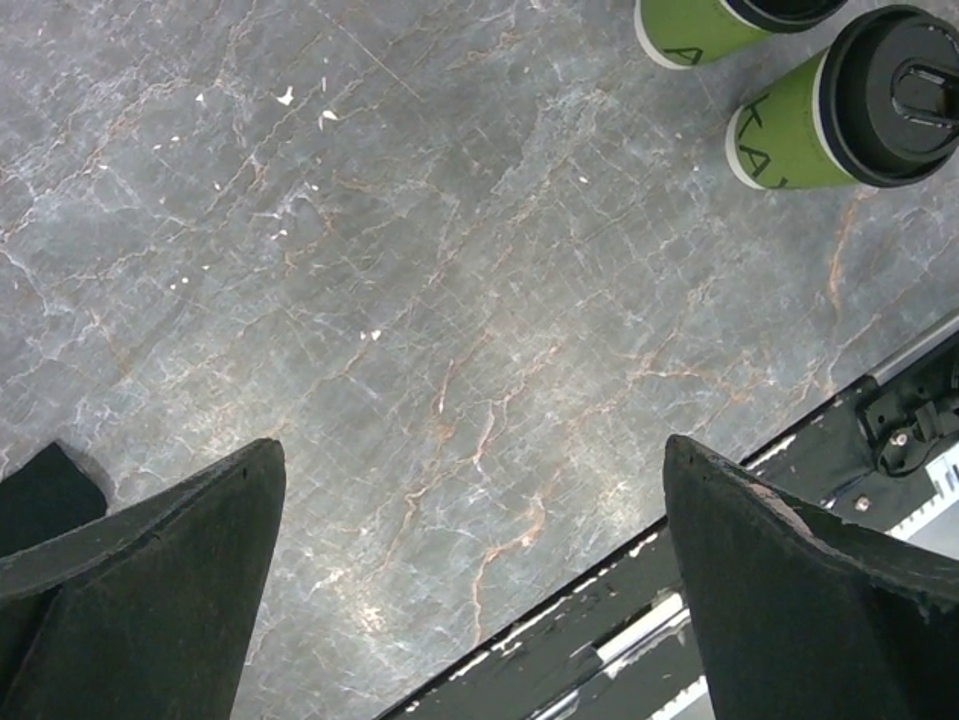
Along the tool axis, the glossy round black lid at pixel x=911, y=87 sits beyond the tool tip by 23.3 centimeters.
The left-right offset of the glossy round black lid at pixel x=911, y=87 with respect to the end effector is 21.9 centimeters to the right.
